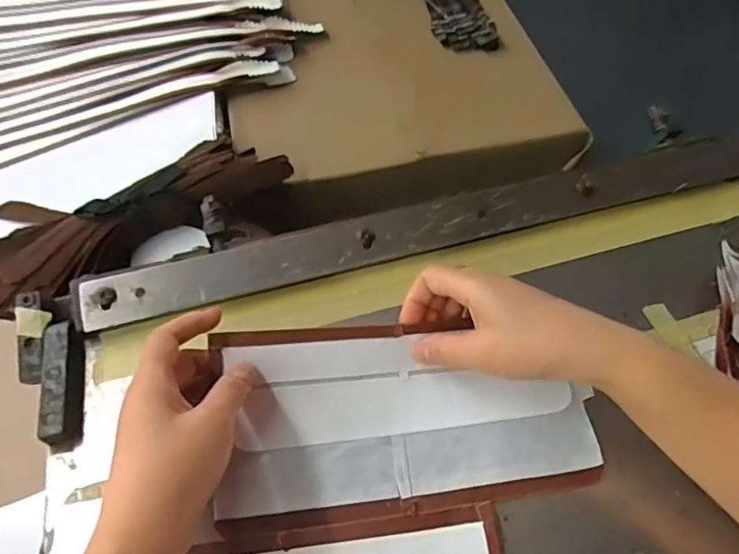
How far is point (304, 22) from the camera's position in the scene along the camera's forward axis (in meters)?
0.869

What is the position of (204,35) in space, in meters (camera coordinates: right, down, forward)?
(-0.234, -0.345, 0.835)

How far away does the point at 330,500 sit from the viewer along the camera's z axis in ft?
1.085

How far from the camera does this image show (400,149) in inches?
27.90

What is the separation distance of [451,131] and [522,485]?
1.649ft

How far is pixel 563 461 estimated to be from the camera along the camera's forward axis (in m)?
0.337

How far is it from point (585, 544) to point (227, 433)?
206 millimetres

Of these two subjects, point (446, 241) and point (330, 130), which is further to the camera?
point (330, 130)

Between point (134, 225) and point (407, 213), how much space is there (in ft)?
0.952

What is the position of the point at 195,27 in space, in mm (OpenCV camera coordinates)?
(-251, -363, 851)

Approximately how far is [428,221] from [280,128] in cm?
37.7

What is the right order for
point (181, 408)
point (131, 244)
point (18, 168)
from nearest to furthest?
point (181, 408) < point (131, 244) < point (18, 168)

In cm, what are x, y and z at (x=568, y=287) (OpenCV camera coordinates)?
(14.8, 0.8, 41.4)

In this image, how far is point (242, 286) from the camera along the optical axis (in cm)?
41.3

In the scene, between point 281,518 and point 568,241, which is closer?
point 281,518

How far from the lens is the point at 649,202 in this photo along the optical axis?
450mm

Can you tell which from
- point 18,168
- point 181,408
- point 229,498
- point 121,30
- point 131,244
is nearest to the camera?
point 181,408

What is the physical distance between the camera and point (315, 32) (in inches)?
33.32

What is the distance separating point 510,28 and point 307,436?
29.28 inches

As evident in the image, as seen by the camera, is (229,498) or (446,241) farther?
(446,241)

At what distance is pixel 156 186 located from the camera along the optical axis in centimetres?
58.5

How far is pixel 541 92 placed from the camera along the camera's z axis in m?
0.771

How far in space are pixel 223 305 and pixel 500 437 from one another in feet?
0.681
